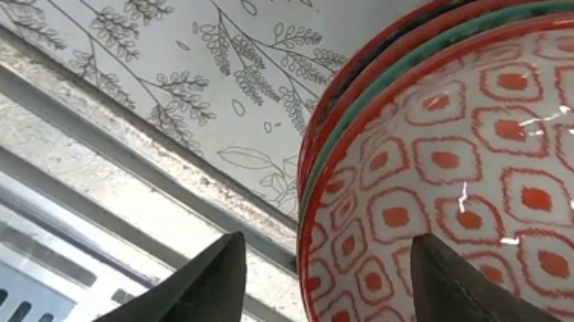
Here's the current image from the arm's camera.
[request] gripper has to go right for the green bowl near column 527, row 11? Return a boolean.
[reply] True
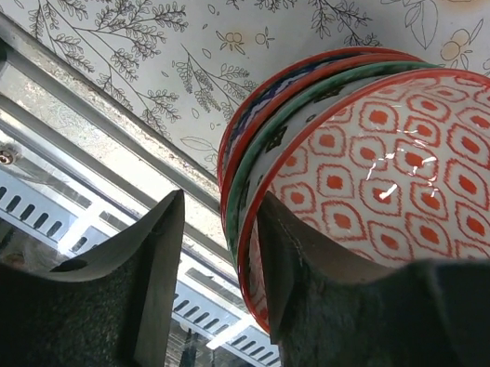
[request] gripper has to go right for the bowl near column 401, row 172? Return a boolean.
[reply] True
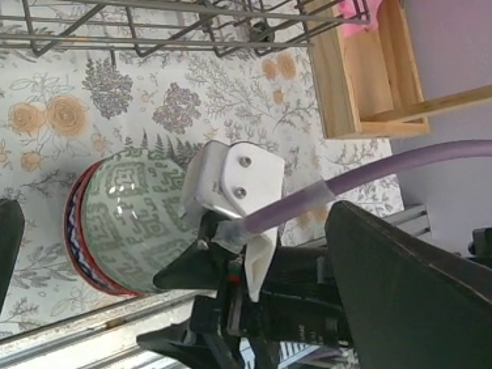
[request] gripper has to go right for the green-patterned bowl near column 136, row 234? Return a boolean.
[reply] False
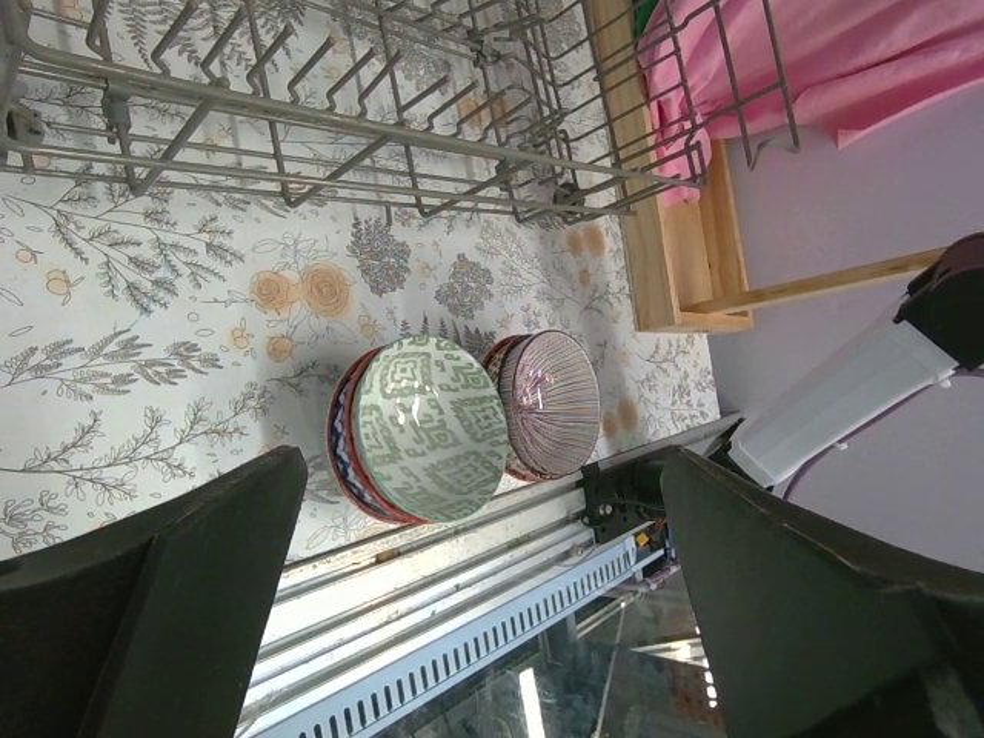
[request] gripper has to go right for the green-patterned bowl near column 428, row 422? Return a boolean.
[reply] False
